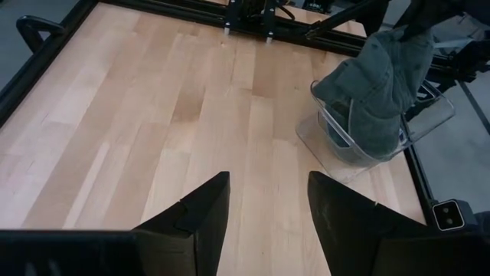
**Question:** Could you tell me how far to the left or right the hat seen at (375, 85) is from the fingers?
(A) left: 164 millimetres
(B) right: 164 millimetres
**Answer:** (B)

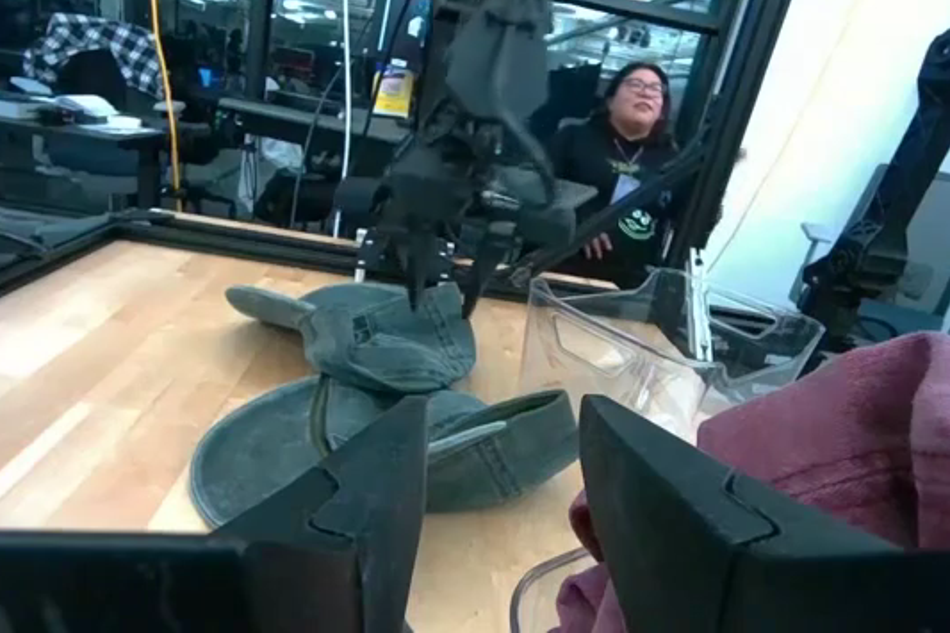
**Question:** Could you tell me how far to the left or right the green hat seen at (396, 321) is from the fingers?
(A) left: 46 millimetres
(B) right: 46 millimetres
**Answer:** (A)

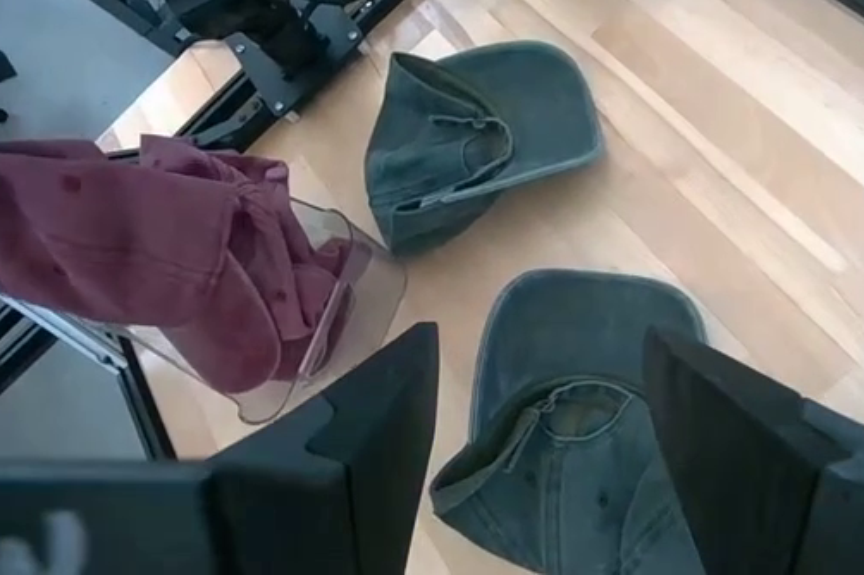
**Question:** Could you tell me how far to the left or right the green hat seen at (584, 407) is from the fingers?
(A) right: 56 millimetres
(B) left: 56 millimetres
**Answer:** (A)

